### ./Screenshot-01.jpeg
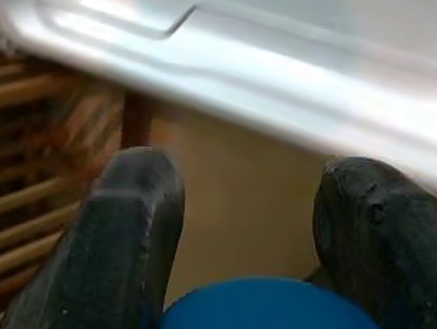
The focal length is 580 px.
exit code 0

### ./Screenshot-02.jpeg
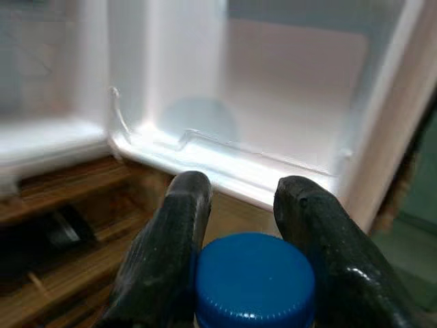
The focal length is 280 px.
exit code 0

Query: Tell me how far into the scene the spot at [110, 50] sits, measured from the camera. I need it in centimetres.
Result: The z-distance from the camera to the spot at [110, 50] is 35.0 centimetres.
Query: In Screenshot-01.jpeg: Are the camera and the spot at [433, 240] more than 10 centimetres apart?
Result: no
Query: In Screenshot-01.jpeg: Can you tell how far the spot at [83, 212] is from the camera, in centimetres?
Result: The spot at [83, 212] has a depth from the camera of 7.3 centimetres.
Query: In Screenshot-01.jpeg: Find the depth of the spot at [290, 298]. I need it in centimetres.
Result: Seen from the camera, the spot at [290, 298] lies at a depth of 7.3 centimetres.
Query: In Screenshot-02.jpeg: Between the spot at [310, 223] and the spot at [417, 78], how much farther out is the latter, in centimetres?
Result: The camera's distance to the spot at [417, 78] is greater than its distance to the spot at [310, 223] by 16.1 centimetres.
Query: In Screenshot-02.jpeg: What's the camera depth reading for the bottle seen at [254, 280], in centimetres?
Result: The estimated depth of the bottle seen at [254, 280] from the camera is 6.1 centimetres.
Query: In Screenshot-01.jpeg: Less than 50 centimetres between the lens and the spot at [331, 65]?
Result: yes
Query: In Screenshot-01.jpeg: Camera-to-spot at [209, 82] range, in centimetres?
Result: The camera is separated from the spot at [209, 82] by 29.6 centimetres.
